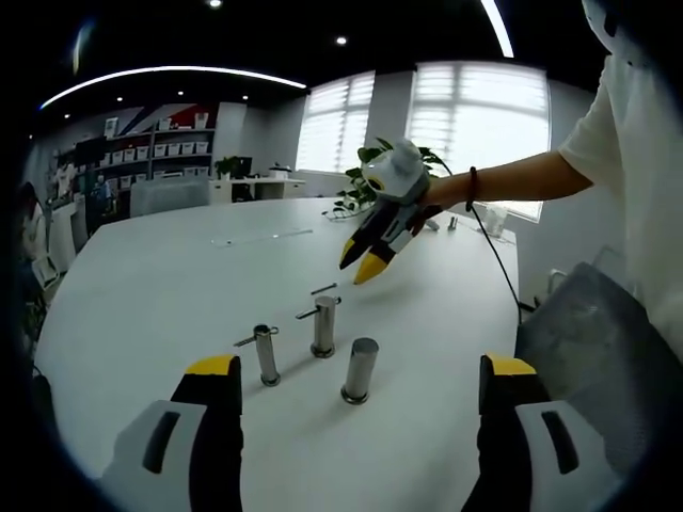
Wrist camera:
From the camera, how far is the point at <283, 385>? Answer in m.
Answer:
0.177 m
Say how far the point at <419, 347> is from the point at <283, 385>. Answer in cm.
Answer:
16.4 cm
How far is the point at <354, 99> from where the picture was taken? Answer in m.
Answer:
2.971 m
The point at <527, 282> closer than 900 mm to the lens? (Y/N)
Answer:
N
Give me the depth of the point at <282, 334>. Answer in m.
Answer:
0.242 m
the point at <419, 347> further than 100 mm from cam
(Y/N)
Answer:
Y
